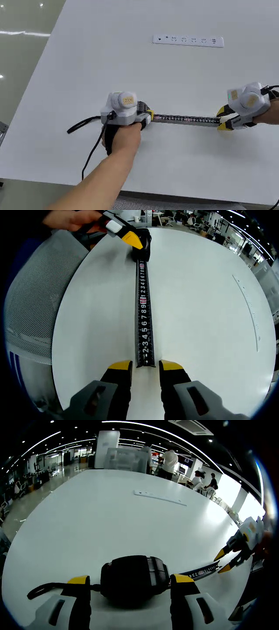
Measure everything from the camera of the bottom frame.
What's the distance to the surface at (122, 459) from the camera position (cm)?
73.8 cm
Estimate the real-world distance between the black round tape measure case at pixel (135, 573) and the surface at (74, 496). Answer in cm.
36.2 cm
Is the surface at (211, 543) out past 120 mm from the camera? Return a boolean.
true
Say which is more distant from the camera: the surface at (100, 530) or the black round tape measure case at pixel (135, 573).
the surface at (100, 530)
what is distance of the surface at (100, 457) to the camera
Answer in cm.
348.0 cm
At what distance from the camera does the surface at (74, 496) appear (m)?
0.287 m
